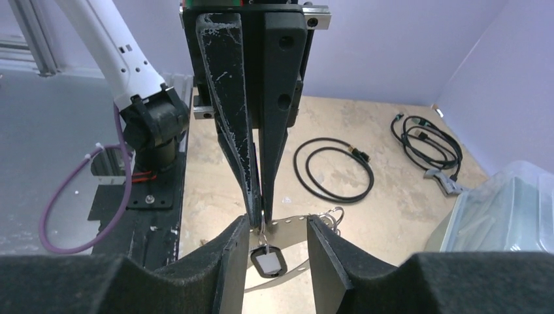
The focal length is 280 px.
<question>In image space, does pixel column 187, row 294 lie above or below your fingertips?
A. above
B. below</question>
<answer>B. below</answer>
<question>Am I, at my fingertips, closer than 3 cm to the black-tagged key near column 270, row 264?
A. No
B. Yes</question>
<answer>A. No</answer>
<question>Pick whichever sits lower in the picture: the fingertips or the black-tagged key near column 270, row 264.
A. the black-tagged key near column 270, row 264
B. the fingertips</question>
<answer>A. the black-tagged key near column 270, row 264</answer>
